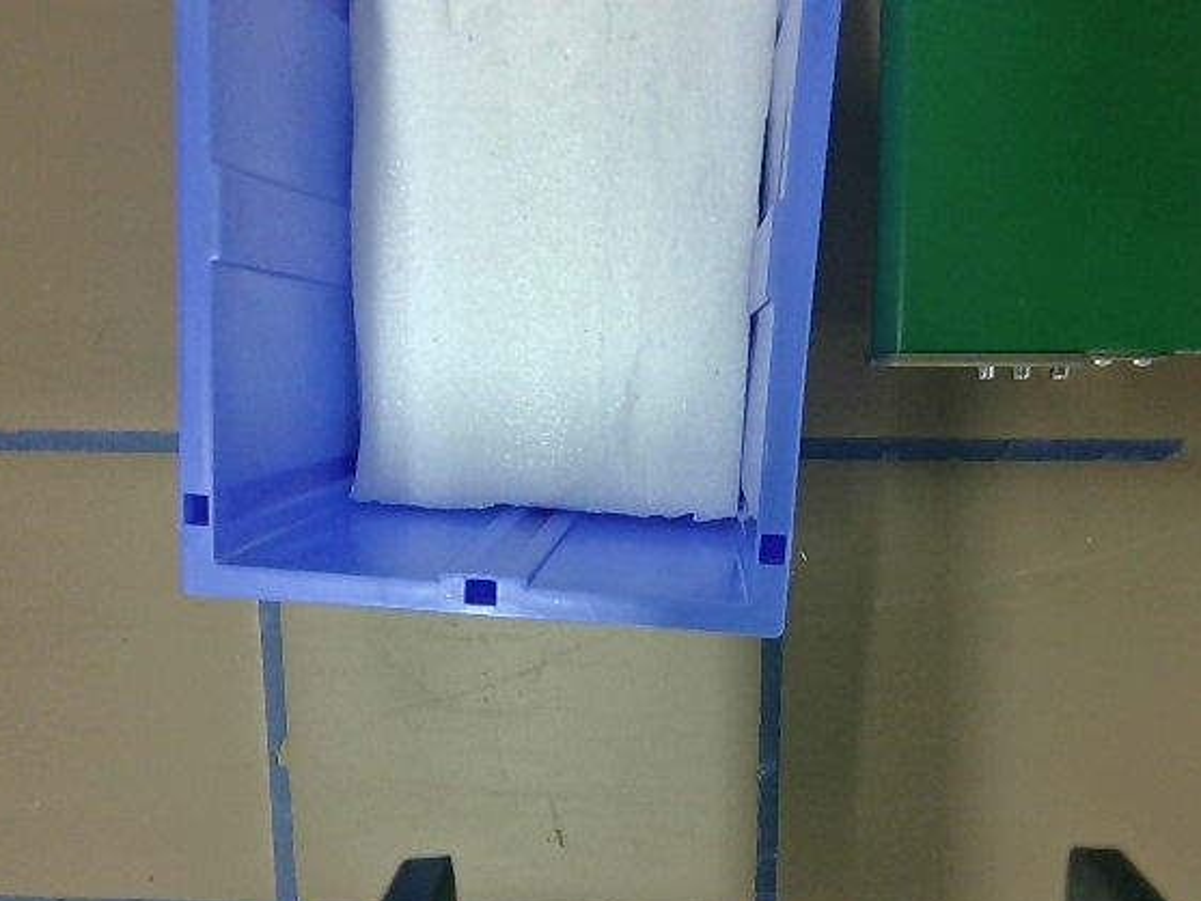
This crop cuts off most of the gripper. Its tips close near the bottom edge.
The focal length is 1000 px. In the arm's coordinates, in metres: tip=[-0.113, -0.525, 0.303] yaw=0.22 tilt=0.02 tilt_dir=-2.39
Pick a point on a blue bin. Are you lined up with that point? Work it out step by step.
Blue bin: at (274, 529)
Where the gripper would land: (727, 632)
Gap right in the image ≈ -0.164 m
Gap up in the image ≈ 0.033 m
Image right, in the arm's axes = (cos(yaw), sin(yaw)) = (cos(0.22), sin(0.22)) = (0.976, 0.218)
Image up, in the arm's axes = (-sin(yaw), cos(yaw)) = (-0.218, 0.976)
Move = gap right × image right + gap up × image up = -0.164 × (0.976, 0.218) + 0.033 × (-0.218, 0.976) = (-0.167, -0.004) m
New position = tip + move = (-0.113, -0.525) + (-0.167, -0.004) = (-0.280, -0.529) m
Distance to move = √((-0.167)² + (-0.004)²) = 0.167 m
Lined up (within 0.02 m)? 0.167 ≥ 0.02, so no
